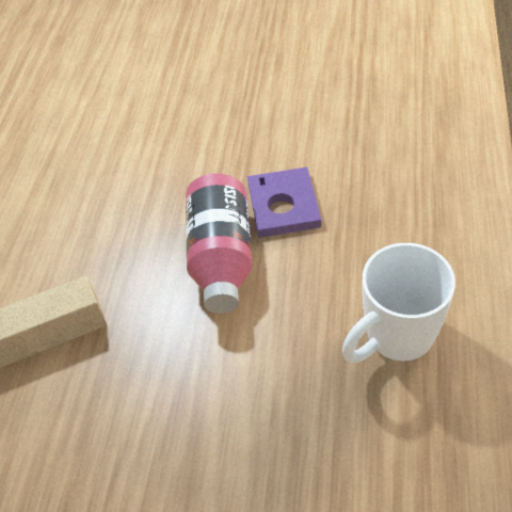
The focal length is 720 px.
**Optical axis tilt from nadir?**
38°

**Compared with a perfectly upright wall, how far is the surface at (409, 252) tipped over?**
1°

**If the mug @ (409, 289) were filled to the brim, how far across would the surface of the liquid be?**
69 mm

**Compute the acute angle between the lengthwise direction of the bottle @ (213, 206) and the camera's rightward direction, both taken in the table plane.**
86°

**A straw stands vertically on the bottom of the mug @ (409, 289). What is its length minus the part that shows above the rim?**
78 mm

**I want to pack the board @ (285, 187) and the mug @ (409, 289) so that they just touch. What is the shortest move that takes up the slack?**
108 mm

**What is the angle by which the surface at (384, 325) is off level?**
86°

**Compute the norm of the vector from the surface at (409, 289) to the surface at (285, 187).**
179 mm

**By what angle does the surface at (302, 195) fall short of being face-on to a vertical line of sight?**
0°

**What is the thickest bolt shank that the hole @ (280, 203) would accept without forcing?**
27 mm

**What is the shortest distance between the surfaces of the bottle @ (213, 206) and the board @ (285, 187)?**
9 mm

